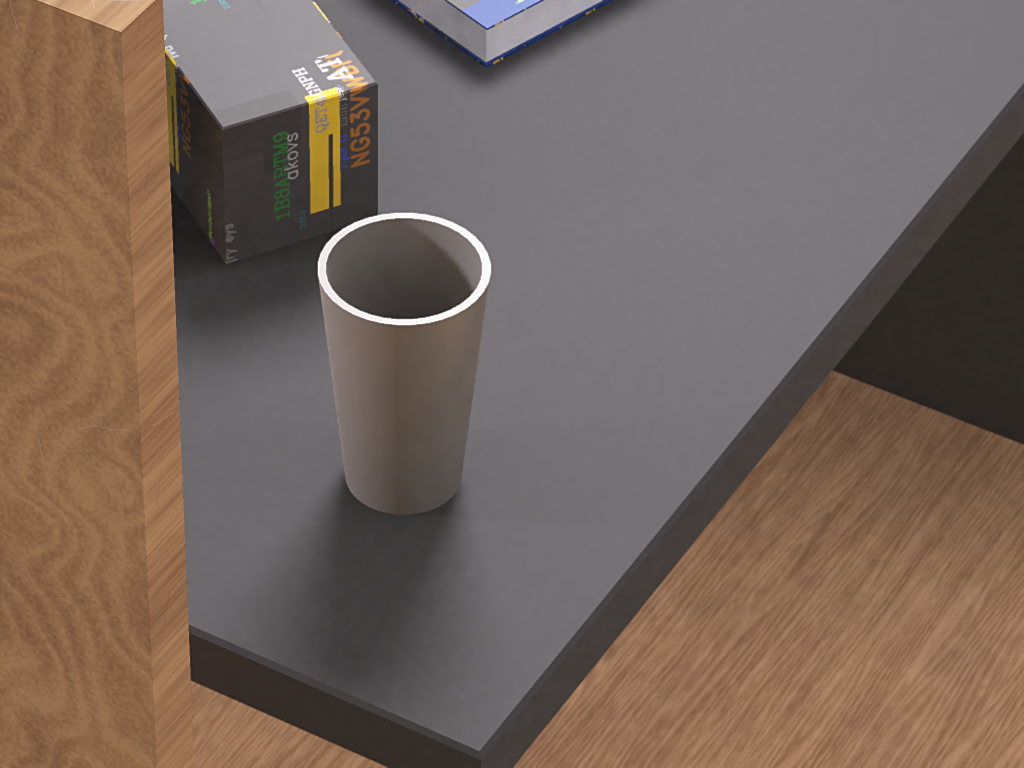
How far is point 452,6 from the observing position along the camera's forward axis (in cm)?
199.1

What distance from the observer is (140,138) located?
1.245 m

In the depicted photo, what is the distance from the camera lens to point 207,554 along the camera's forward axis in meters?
1.758

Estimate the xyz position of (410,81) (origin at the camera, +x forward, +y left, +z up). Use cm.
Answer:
(198.1, 4.4, 13.1)

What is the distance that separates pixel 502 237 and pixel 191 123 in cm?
13.9

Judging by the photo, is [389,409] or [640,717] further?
[640,717]

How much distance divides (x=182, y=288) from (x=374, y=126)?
0.339 feet

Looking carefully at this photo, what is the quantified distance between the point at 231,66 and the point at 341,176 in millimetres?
65

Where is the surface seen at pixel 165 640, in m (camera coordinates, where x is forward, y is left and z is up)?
(1.375, 0.104, -0.077)

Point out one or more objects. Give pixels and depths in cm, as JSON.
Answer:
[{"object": "box", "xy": [267, 123], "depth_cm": 184.8}]

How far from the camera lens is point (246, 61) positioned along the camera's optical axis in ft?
6.140

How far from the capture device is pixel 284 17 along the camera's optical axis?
1894 millimetres

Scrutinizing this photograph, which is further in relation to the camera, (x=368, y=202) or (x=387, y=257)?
(x=368, y=202)

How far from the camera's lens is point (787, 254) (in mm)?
1898

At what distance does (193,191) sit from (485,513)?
21.5 cm

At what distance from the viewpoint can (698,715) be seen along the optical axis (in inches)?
112.57

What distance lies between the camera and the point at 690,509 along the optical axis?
5.875ft

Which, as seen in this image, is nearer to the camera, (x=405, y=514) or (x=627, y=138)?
(x=405, y=514)
